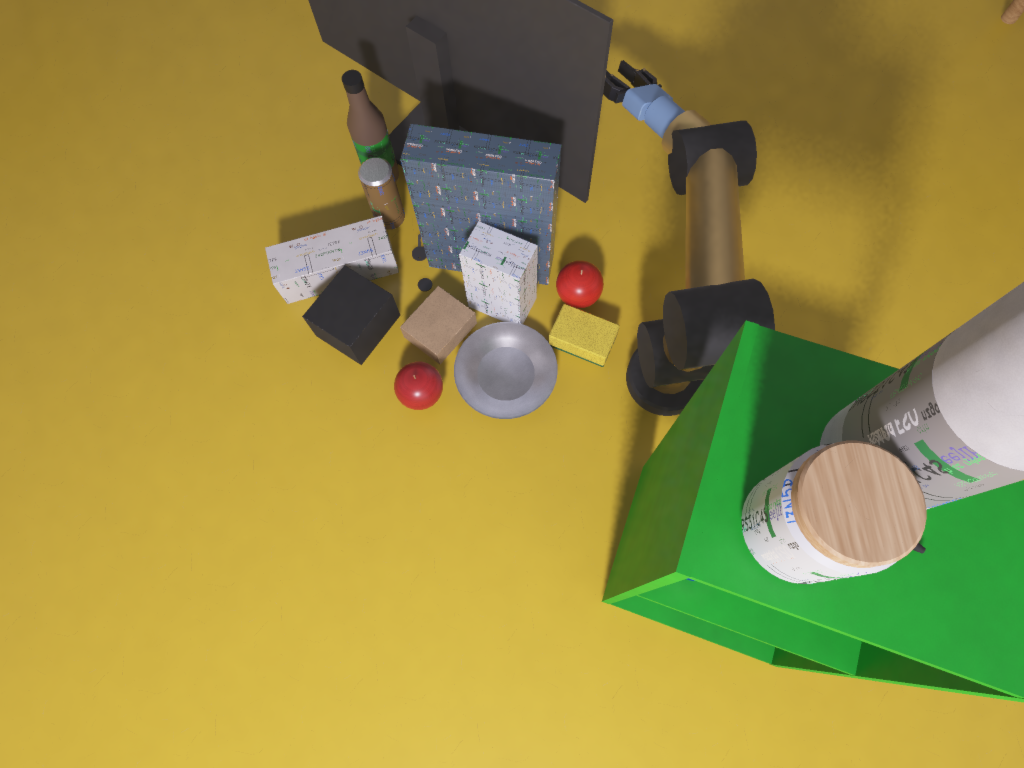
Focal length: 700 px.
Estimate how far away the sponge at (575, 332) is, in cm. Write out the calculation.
Real size ≈ 9.4 cm
Edges: (555, 324), (611, 346)
Size in the image = √((611 - 555)² + (346 - 324)²) = 60 px
Depth = focal length · real size / size in the image = 700 · 9.4 / 60 = 109.7 cm
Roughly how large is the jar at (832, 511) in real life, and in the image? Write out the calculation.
Real size ≈ 11.7 cm
Edges: (742, 527), (923, 496)
Size in the image = √((923 - 742)² + (527 - 496)²) = 184 px
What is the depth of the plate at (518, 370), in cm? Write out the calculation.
Real size ≈ 16.2 cm
Edges: (454, 370), (557, 370)
Size in the image = 557 - 454 = 103 px
Depth = focal length · real size / size in the image = 700 · 16.2 / 103 = 110.1 cm
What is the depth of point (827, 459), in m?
0.411
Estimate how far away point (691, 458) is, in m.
0.603
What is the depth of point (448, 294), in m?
1.119
